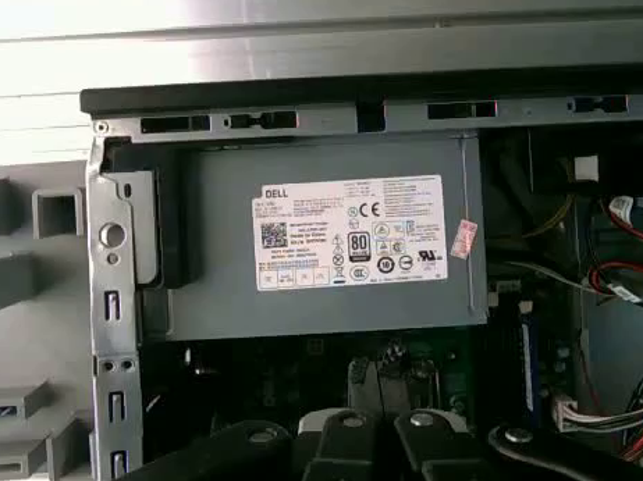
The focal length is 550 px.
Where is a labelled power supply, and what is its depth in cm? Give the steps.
Location: (329, 238)
Opposite edges: (180, 243), (458, 228)
Span in the image = √((458 - 180)² + (243 - 228)²) = 278 px
Actual span ≈ 11.2 cm
Depth = focal length · actual span / span in the image = 550 · 11.2 / 278 = 22.2 cm
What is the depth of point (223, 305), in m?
0.221
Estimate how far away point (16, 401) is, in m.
0.345
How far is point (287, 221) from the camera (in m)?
0.223
